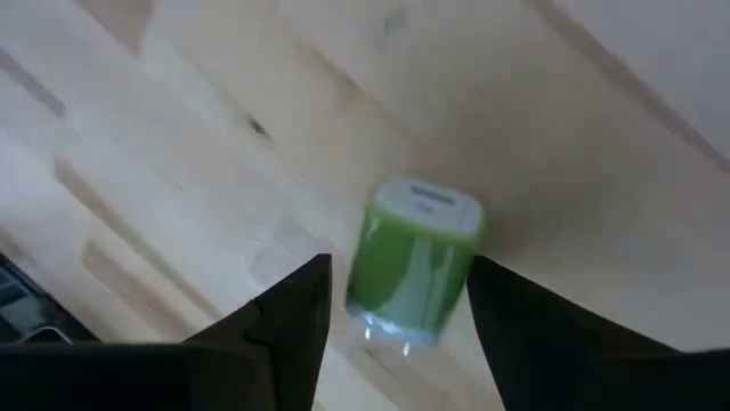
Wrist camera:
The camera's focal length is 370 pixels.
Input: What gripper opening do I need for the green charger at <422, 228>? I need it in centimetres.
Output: 2.6 centimetres
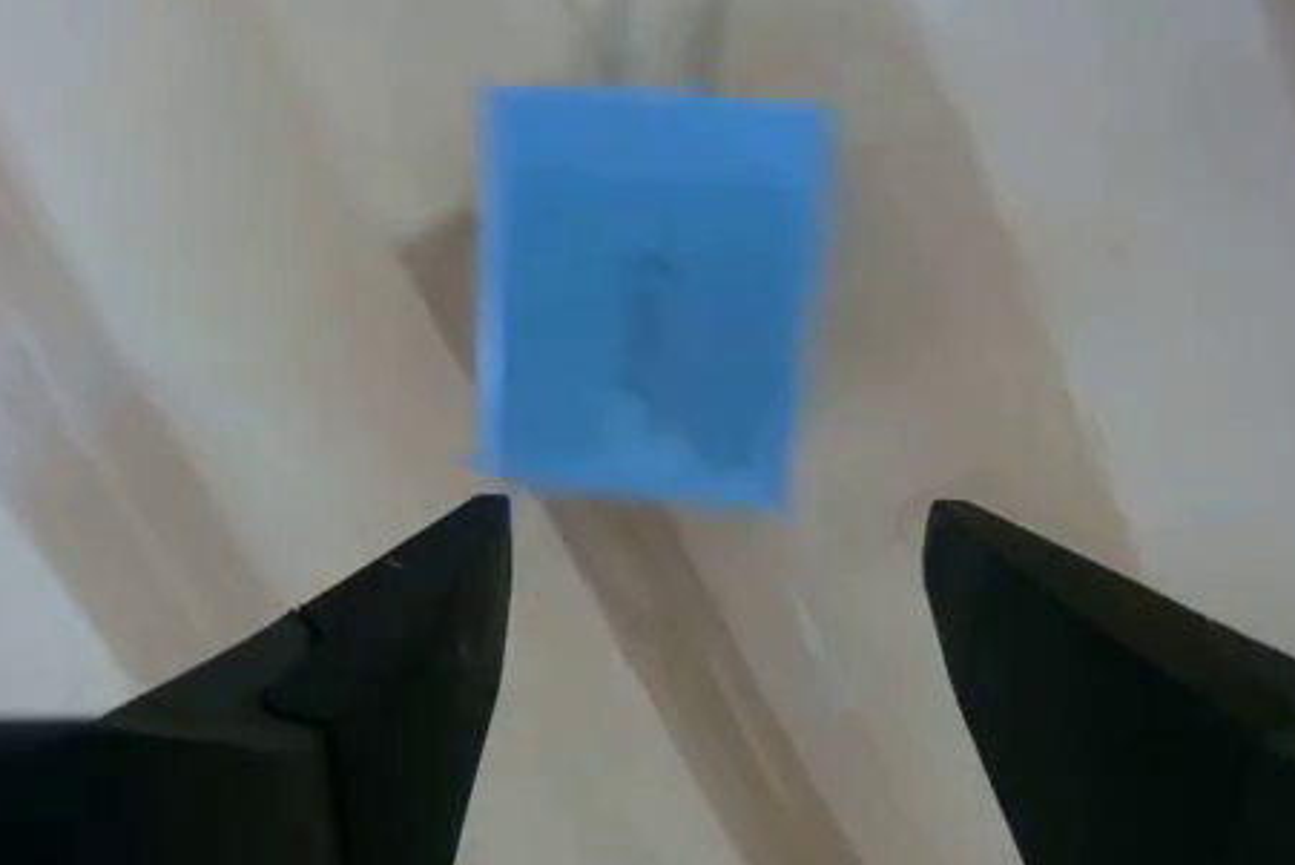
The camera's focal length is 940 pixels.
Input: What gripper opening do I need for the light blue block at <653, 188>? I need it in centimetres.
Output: 4.4 centimetres
